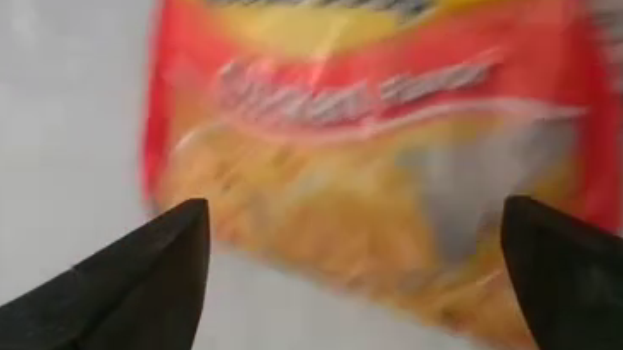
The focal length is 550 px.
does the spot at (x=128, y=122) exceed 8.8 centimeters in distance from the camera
yes
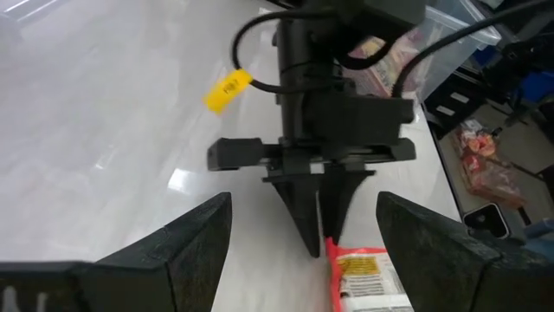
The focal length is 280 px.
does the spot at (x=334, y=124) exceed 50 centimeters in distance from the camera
no
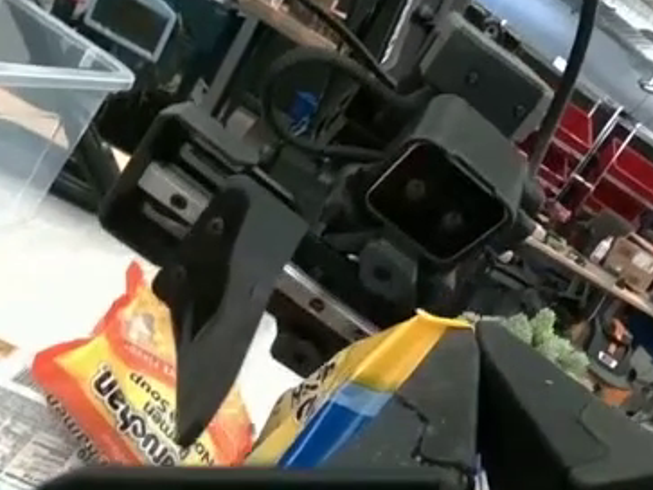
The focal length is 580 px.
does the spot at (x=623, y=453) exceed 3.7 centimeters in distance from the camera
yes
